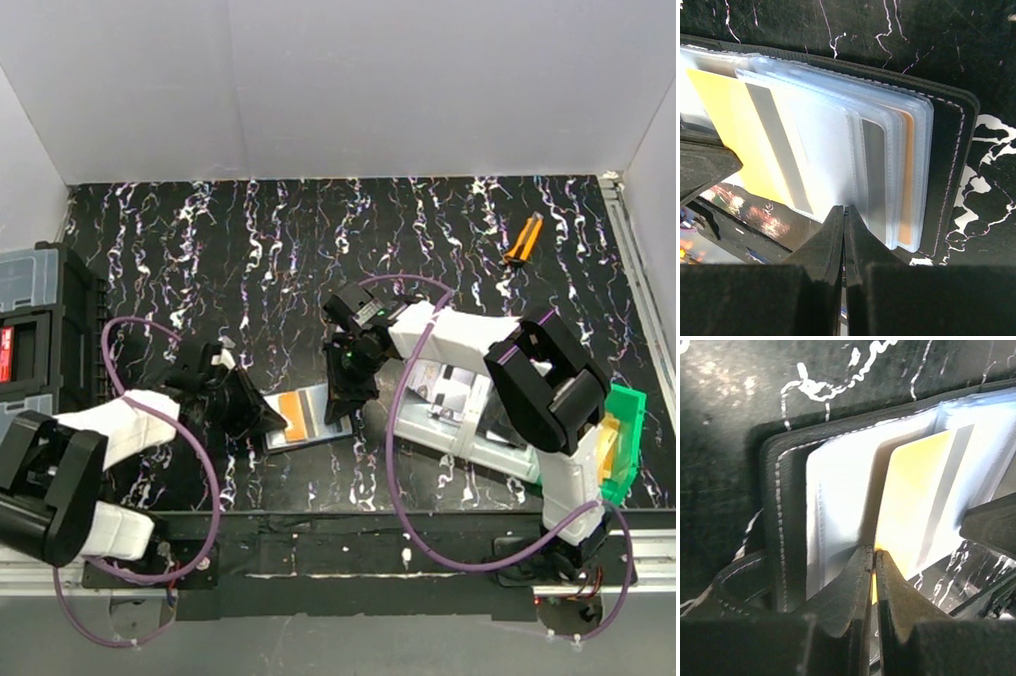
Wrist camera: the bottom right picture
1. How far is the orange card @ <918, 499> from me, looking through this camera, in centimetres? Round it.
15 cm
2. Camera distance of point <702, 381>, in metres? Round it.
0.08 m
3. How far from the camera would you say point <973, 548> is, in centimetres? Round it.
28 cm
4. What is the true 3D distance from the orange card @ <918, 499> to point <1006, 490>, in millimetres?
132 mm
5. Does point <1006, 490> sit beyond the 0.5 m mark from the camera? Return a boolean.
false
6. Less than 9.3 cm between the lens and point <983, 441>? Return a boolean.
false
